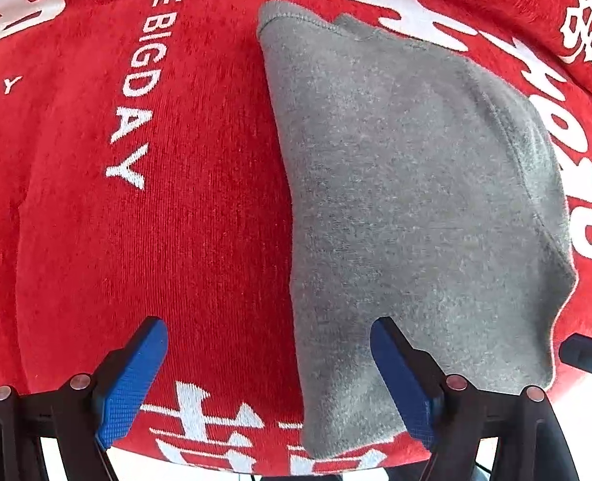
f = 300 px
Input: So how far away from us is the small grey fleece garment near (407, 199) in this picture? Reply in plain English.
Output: The estimated depth of the small grey fleece garment near (407, 199) from the camera is 0.144 m.
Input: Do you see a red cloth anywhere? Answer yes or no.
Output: Yes
